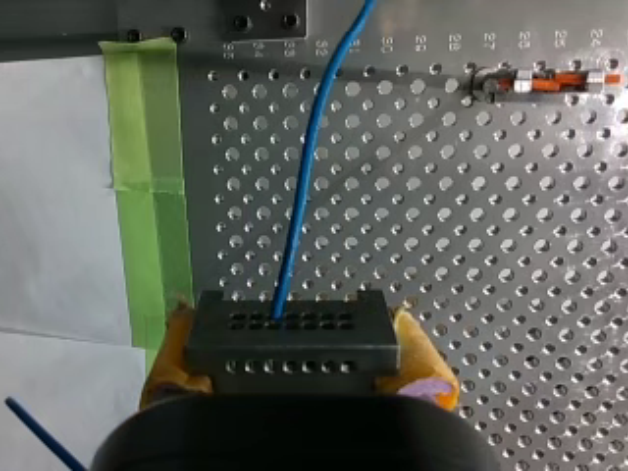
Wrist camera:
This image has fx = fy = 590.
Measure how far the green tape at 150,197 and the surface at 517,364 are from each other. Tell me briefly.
distance from the green tape at 150,197 to the surface at 517,364 is roughly 27.6 cm
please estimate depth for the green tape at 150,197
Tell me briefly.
The green tape at 150,197 sits 40.7 cm from the camera.
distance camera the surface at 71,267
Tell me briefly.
The surface at 71,267 sits 42.7 cm from the camera.
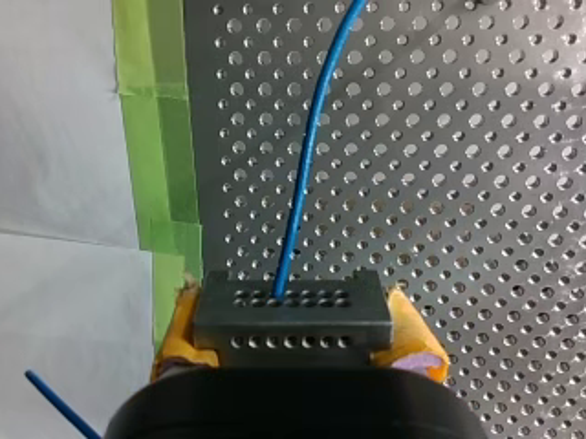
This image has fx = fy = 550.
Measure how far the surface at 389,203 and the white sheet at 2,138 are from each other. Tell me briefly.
distance from the surface at 389,203 to the white sheet at 2,138 is roughly 29.6 cm
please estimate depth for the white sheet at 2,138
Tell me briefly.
The white sheet at 2,138 sits 42.1 cm from the camera.
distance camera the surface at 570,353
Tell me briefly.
The surface at 570,353 sits 40.8 cm from the camera.
